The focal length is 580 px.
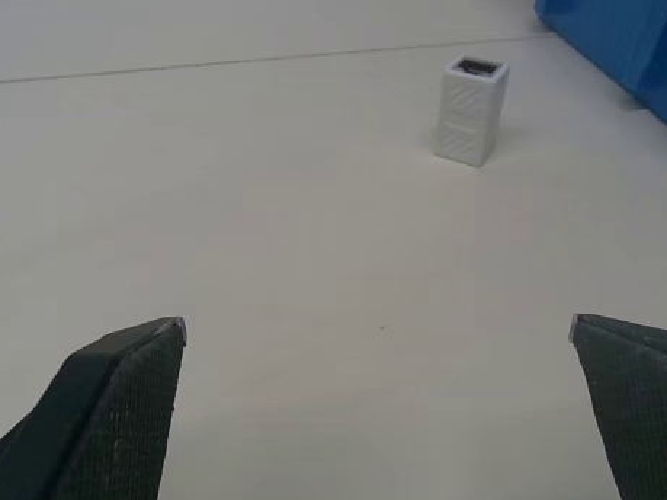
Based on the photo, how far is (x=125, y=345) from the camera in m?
0.081

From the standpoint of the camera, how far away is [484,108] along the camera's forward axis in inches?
9.59

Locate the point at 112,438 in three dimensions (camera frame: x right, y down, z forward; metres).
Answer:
(-0.027, 0.023, 0.069)

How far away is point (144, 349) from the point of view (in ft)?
0.274

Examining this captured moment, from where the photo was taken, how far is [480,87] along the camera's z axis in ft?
0.785

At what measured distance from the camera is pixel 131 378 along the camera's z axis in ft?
0.250

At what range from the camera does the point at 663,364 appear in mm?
75

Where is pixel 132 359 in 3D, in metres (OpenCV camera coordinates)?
(-0.028, 0.015, 0.079)

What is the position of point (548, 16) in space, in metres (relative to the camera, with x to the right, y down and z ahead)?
(0.136, -0.147, 0.368)

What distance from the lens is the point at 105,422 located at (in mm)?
67

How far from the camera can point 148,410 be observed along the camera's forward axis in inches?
3.26

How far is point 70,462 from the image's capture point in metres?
0.060
